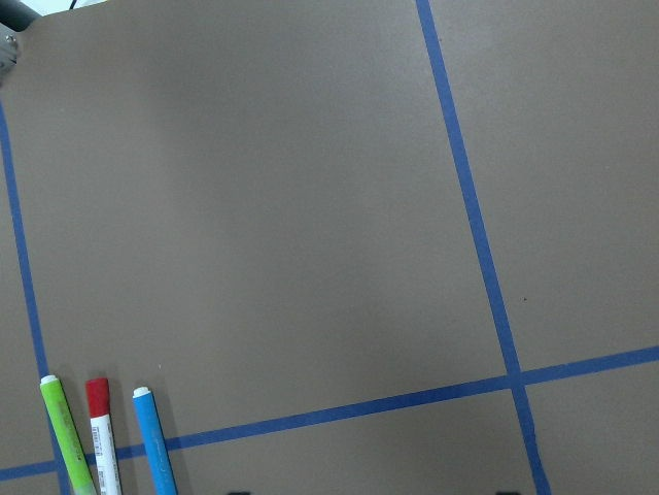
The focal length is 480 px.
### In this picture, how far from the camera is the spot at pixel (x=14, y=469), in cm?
Approx. 42.7 cm.

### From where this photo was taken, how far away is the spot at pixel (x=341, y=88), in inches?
Approx. 15.5 in.

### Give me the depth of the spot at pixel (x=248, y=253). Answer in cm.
Approx. 39.9 cm.

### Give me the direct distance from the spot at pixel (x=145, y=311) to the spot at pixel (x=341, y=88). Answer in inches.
Approx. 10.0 in.

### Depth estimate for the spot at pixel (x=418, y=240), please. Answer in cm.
Approx. 37.4 cm.

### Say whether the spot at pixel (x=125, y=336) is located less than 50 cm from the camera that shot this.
Yes.

